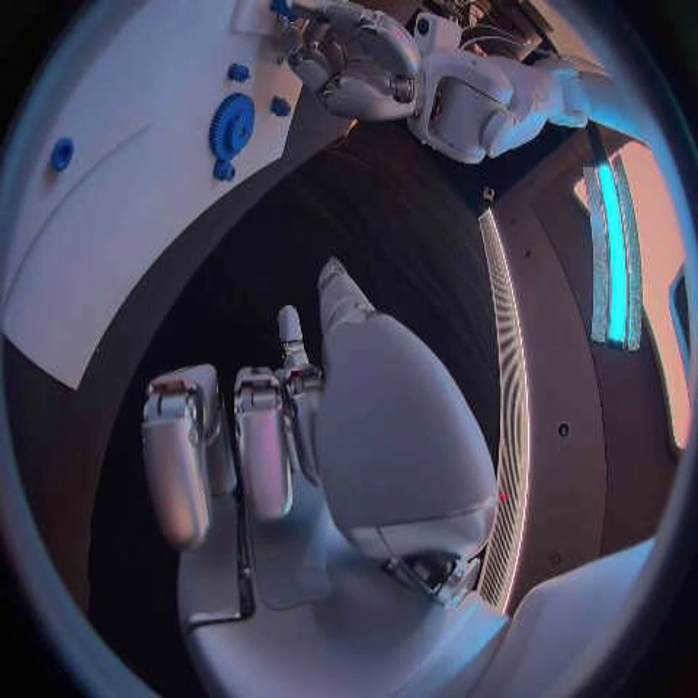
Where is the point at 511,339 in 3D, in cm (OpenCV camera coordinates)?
(140.2, -5.8, 128.5)

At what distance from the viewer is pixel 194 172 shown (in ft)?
0.44

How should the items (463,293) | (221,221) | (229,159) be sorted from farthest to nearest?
(463,293), (221,221), (229,159)

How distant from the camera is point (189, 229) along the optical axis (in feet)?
0.63

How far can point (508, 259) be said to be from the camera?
1.58 m

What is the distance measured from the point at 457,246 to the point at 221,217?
5.676 feet

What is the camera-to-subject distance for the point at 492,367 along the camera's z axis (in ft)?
4.06

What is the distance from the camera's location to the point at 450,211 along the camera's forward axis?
157.6cm

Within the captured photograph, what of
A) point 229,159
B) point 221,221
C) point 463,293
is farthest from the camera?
point 463,293

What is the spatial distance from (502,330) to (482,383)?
591 mm

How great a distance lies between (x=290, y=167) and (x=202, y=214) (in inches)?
10.32

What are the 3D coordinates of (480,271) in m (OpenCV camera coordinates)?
(1.321, -0.595, 1.564)

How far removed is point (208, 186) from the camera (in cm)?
17.0

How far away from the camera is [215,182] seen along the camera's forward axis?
17.7cm

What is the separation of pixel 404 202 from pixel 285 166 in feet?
3.66

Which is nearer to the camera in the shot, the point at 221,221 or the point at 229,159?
the point at 229,159

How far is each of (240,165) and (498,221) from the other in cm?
282.9

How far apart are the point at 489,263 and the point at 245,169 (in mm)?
2361

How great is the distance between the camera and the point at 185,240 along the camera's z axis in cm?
19.4

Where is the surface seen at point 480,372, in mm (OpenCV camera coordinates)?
(937, 136, 1145)

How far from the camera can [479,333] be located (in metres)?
1.24

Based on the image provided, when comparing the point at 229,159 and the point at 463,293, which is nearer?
the point at 229,159

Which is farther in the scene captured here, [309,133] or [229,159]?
[309,133]
